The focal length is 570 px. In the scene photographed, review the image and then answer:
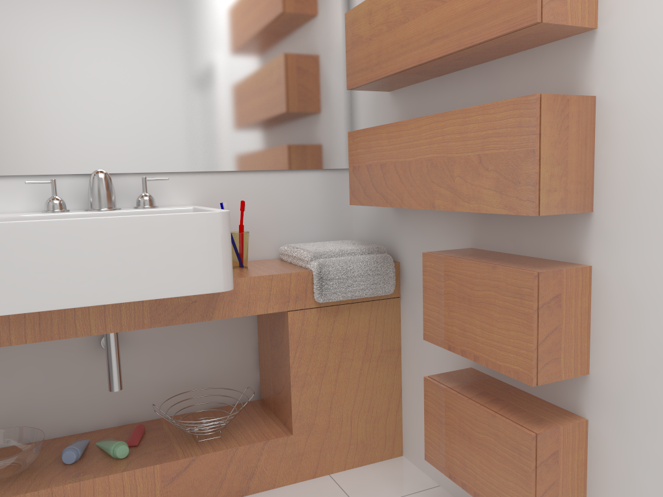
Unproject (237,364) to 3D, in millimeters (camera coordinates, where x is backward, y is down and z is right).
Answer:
(-2162, 438, -352)

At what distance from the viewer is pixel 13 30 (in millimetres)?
1758

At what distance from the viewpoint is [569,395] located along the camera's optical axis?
134cm

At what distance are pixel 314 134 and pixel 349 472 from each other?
4.04 ft

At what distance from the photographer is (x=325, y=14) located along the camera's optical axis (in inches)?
85.2

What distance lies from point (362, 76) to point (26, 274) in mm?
1106

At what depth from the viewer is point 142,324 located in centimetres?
166

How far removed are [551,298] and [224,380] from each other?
1333 millimetres

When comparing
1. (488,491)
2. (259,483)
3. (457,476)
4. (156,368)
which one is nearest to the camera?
(488,491)

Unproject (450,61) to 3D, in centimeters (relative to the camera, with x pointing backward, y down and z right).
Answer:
(-149, -48, 31)

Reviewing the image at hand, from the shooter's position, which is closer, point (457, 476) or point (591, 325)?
point (591, 325)

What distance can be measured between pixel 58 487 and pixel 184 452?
36 centimetres

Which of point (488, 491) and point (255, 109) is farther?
point (255, 109)

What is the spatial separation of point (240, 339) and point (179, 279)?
708 millimetres

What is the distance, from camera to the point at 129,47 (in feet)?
6.22

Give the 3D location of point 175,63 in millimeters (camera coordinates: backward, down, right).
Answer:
(-1960, -633, -531)

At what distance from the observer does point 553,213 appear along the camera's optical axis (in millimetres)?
1190

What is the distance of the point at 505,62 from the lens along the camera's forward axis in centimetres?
145

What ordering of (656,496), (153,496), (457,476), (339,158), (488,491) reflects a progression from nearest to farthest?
(656,496), (488,491), (457,476), (153,496), (339,158)

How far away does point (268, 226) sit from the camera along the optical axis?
2.16m

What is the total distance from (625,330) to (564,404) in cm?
26

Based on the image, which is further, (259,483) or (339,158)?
(339,158)

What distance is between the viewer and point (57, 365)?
6.26ft
